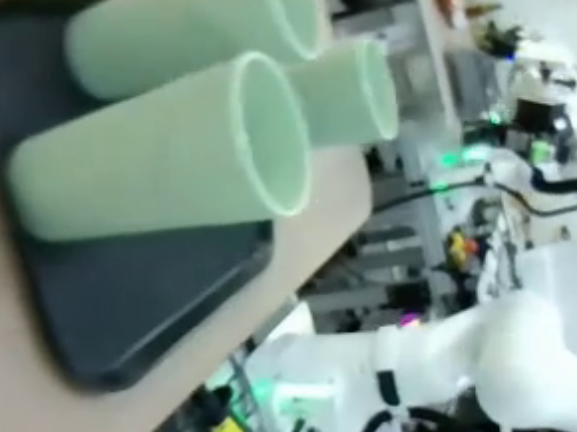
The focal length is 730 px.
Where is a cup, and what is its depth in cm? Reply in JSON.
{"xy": [207, 150], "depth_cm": 34.6}
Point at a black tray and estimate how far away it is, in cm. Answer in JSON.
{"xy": [114, 299], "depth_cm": 47.9}
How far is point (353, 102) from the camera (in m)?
0.560
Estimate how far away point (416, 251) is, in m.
2.385
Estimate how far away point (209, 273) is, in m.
0.608
